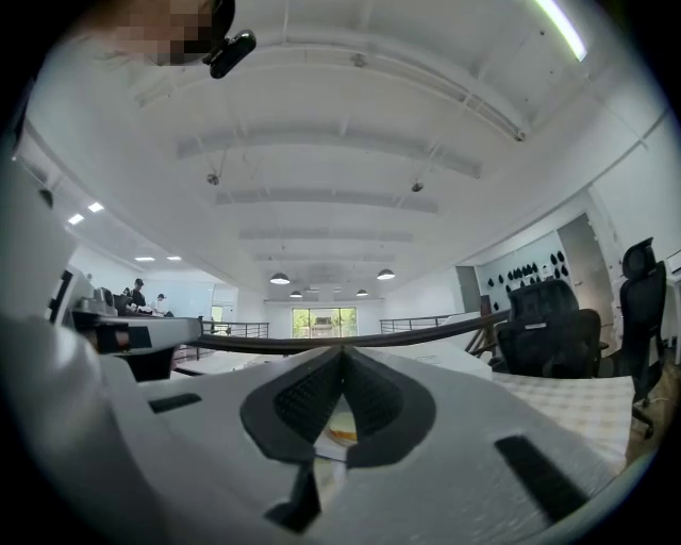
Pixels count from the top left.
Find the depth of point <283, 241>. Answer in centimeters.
454.9
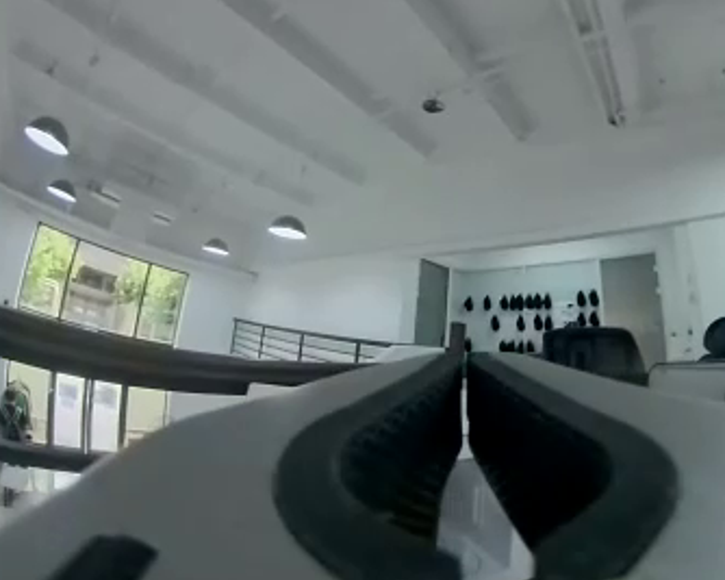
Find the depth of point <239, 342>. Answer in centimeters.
724.6
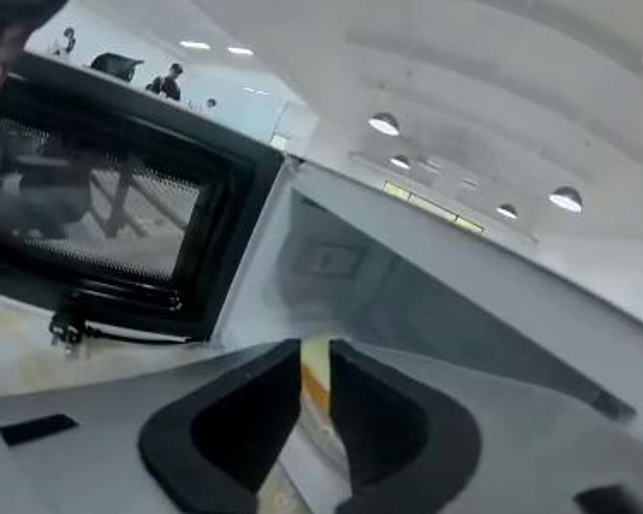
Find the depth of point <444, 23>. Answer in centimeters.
233.7
